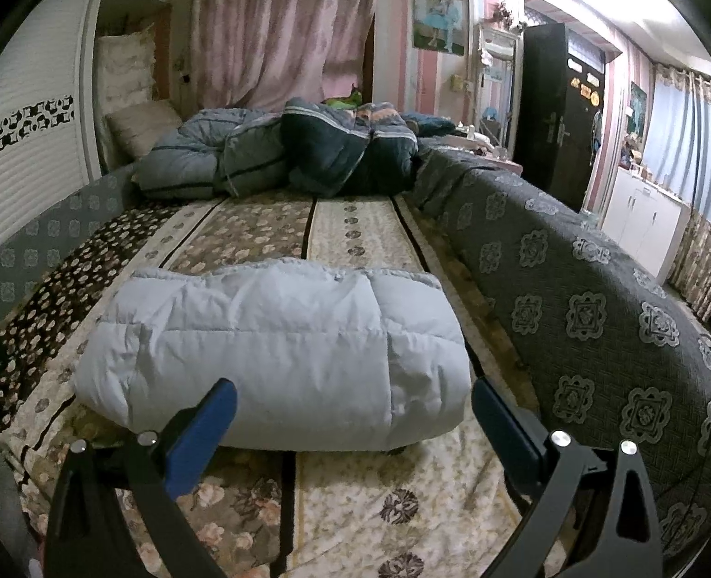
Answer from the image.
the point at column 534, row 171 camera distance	186.7 cm
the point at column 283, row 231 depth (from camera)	82.9 cm
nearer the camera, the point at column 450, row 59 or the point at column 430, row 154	The point at column 430, row 154
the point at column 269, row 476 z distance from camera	28.3 cm
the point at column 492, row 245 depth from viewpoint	56.6 cm
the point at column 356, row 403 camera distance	28.4 cm
